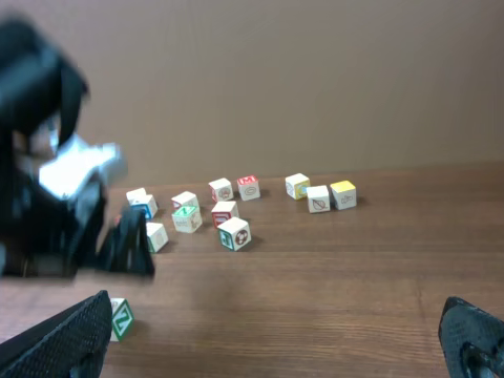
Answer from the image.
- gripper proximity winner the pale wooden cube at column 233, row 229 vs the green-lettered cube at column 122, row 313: the green-lettered cube
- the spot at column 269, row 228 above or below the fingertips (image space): above
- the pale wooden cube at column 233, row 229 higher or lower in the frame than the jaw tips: higher
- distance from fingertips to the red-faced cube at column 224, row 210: 40 centimetres
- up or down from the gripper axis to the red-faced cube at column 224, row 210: down
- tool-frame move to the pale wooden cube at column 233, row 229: left: 6 centimetres, then down: 16 centimetres, then forward: 31 centimetres
